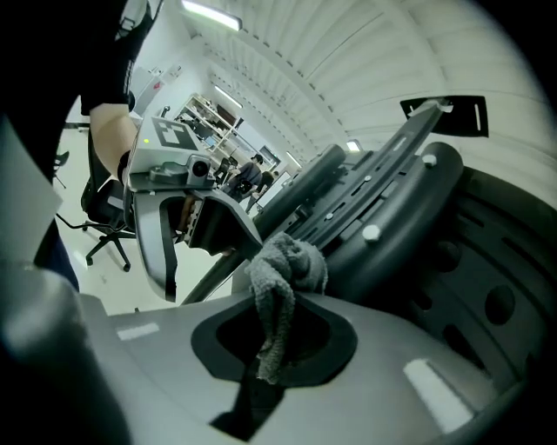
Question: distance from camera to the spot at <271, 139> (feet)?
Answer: 15

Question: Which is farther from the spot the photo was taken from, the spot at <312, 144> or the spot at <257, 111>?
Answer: spot at <257, 111>

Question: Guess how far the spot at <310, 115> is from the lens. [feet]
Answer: 7

